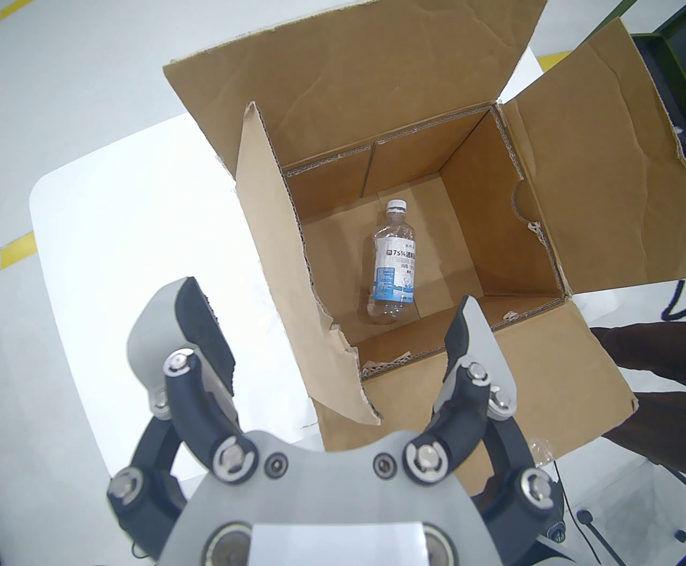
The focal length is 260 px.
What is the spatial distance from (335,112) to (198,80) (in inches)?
4.45

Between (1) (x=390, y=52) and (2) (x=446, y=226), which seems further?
(2) (x=446, y=226)

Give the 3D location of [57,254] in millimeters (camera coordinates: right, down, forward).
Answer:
(-479, -55, 411)

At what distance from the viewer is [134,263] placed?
41.8cm

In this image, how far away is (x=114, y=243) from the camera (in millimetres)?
417

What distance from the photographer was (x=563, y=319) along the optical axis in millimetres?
257

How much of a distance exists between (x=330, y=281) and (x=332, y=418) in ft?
0.72

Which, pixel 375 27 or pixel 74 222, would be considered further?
pixel 74 222

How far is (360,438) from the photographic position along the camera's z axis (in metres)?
0.23

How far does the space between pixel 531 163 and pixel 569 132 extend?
0.04 meters

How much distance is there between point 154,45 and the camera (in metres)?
1.06

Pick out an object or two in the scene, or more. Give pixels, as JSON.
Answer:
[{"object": "clear labelled bottle", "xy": [394, 268]}]

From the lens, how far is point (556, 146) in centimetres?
23.9

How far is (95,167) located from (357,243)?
0.48 metres

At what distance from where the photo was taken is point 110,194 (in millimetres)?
419

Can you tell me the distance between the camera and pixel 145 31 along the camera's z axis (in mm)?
1059

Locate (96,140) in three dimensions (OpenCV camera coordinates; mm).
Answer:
(-1024, -633, 1027)

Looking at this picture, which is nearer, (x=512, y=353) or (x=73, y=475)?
(x=512, y=353)
